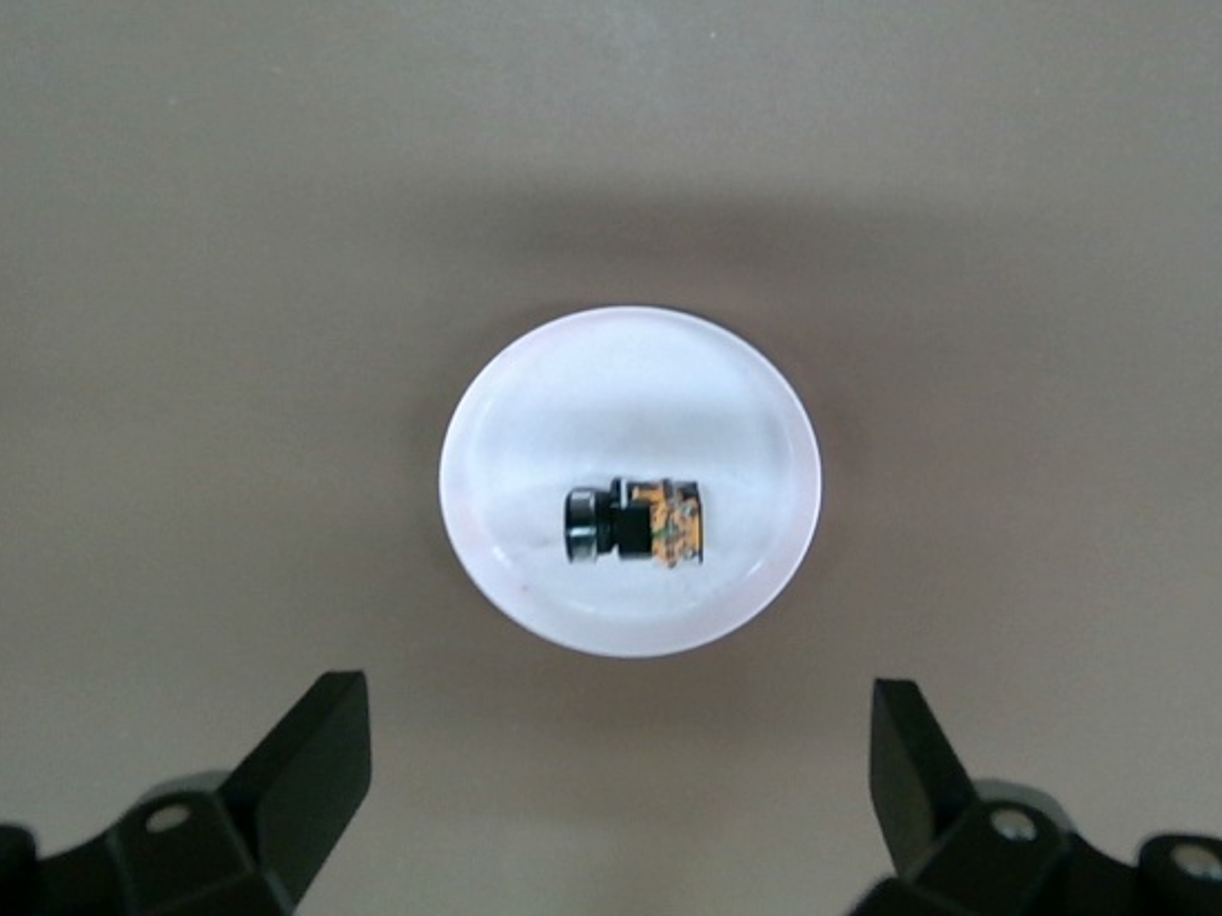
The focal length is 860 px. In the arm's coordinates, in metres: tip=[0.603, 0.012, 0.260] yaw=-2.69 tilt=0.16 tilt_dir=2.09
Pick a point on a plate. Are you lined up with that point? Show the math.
Plate: at (628, 351)
Spot straight below the gripper: (649, 362)
Offset right in the image: about -0.010 m
Offset up in the image: about 0.006 m
Image right, in the arm's axes = (cos(yaw), sin(yaw)) = (cos(-2.69), sin(-2.69)) = (-0.900, -0.436)
Image up, in the arm's axes = (-sin(yaw), cos(yaw)) = (0.436, -0.900)
Move = offset right * image right + offset up * image up = -0.010 * (-0.900, -0.436) + 0.006 * (0.436, -0.900) = (0.012, -0.001) m
New position = tip + move = (0.603, 0.012) + (0.012, -0.001) = (0.615, 0.011) m
Length of the move = sqrt(0.012^2 + (-0.001)^2) = 0.012 m
Lined up (within 0.02 m)? 0.012 < 0.02, so yes
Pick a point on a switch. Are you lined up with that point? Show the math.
Switch: at (637, 524)
Spot straight below the gripper: (649, 362)
Offset right in the image: about -0.007 m
Offset up in the image: about -0.074 m
Image right, in the arm's axes = (cos(yaw), sin(yaw)) = (cos(-2.69), sin(-2.69)) = (-0.900, -0.436)
Image up, in the arm's axes = (-sin(yaw), cos(yaw)) = (0.436, -0.900)
Move = offset right * image right + offset up * image up = -0.007 * (-0.900, -0.436) + (-0.074) * (0.436, -0.900) = (-0.026, 0.070) m
New position = tip + move = (0.603, 0.012) + (-0.026, 0.070) = (0.577, 0.082) m
Length of the move = sqrt((-0.026)^2 + 0.070^2) = 0.075 m
Lined up (within 0.02 m)? 0.075 >= 0.02, so no
